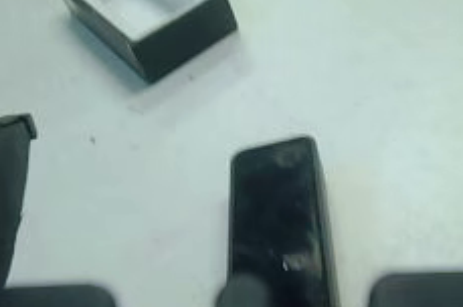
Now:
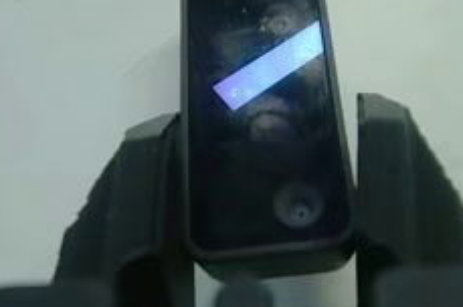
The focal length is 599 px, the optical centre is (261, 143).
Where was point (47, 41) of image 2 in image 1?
[69, 189]
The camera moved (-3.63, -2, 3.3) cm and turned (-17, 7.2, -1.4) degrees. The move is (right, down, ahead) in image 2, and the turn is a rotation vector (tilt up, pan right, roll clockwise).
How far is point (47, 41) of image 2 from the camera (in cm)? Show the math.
Match in image 1: (69, 189)
Lens distortion: small
Corrected for the turn = (69, 189) rotated by (17, -7.2, 1.4) degrees = (-23, 0)
Parallax in x = -23 - 47 = -70 px
Pixels from centre = -23 - 261 = -284 px
Depth = (focal length * move right - pixels from centre * move ahead) / parallax = (599 * (-3.63) - (-284) * 3.3) / (-70) = (-2174.37 - (-937.2)) / (-70) = -1237.17 / (-70) = 17.7 cm
